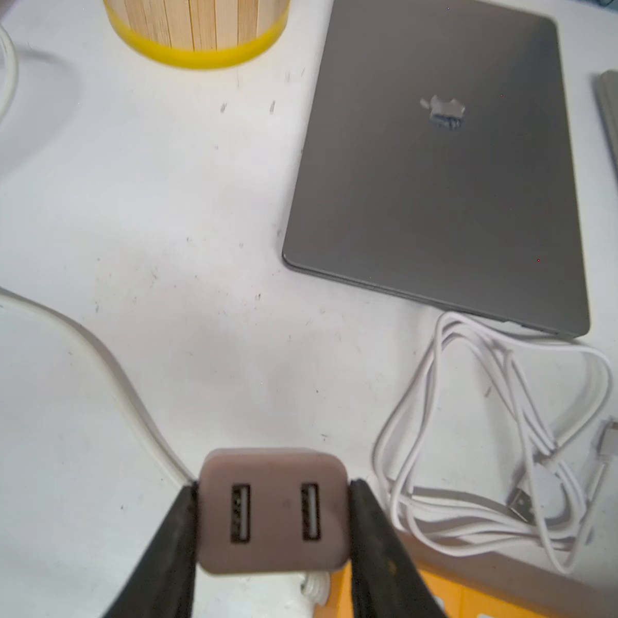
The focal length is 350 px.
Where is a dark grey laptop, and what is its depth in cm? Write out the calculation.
Pixel: (434, 202)
Opposite edges: (308, 123), (573, 178)
Span in the image = √((573 − 308)² + (178 − 123)²) = 271 px
Actual span ≈ 20.8 cm
Depth = focal length × actual span / span in the image = 350 × 20.8 / 271 = 26.9 cm
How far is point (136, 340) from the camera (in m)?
0.214
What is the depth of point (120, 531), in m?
0.182
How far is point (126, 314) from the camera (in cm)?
21.8
